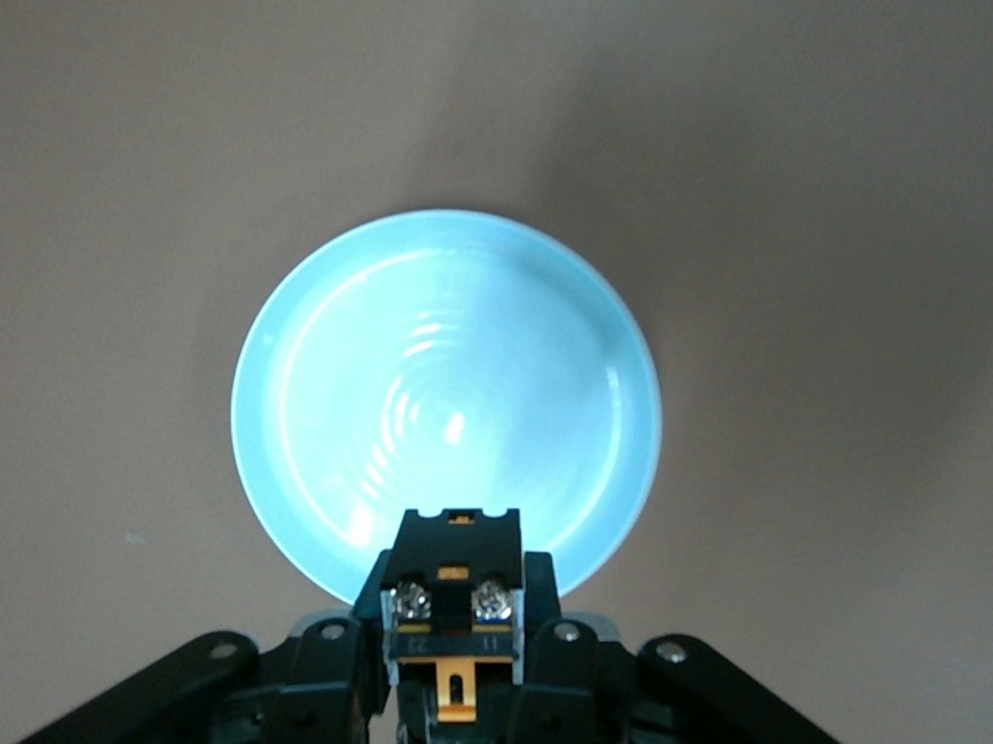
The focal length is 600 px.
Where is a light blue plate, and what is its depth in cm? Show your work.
Pixel: (442, 360)
Edge pixels: (231, 411), (659, 396)
Size in pixels = √((659 − 231)² + (411 − 396)²) = 428 px
Actual size ≈ 18.6 cm
Depth = focal length × actual size / size in pixels = 600 × 18.6 / 428 = 26.1 cm
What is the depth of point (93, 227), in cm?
26.4
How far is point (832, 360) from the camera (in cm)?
27.6
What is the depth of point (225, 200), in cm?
26.3
